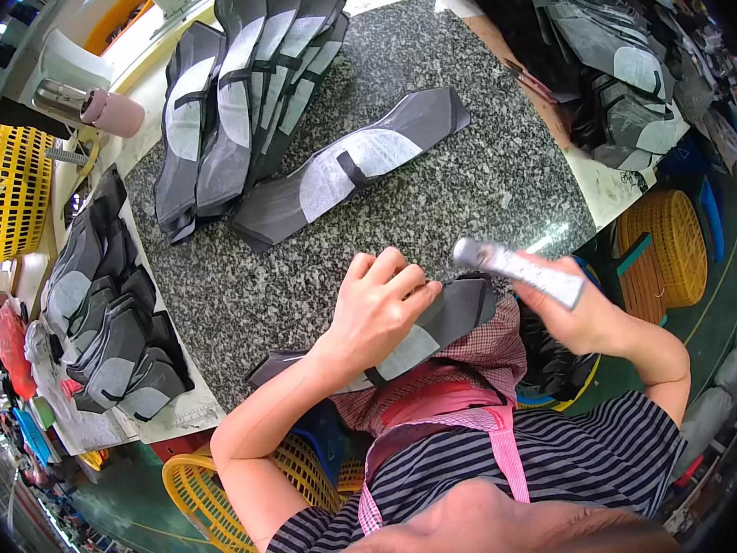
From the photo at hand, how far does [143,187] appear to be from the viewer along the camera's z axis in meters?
0.328

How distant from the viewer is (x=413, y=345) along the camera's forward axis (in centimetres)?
31.3

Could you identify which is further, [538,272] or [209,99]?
[209,99]

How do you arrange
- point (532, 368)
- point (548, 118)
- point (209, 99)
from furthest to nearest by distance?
point (532, 368)
point (548, 118)
point (209, 99)

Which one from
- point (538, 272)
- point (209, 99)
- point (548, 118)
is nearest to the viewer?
point (538, 272)

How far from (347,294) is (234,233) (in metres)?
0.174

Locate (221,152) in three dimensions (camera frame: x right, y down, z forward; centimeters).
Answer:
(-17.1, -14.5, 27.6)

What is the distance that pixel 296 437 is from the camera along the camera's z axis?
724 mm

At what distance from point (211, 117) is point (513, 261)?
362 millimetres

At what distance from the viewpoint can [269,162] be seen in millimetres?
312

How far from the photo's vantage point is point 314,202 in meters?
0.304

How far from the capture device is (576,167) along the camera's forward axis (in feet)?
1.004

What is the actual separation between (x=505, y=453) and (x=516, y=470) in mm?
26

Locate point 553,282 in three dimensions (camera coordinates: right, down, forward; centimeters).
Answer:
(12.1, 0.5, 15.7)

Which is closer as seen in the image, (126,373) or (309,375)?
(309,375)

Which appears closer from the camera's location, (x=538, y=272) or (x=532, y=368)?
(x=538, y=272)

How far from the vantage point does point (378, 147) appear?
28.3 centimetres

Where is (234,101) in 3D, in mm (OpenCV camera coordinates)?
(-139, -182, 230)

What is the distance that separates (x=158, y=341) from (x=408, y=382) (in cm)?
43.3

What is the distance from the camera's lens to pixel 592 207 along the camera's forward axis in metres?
0.310

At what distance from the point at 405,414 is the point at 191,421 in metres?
0.378

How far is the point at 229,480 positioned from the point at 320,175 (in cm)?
36.8

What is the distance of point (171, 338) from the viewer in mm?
363
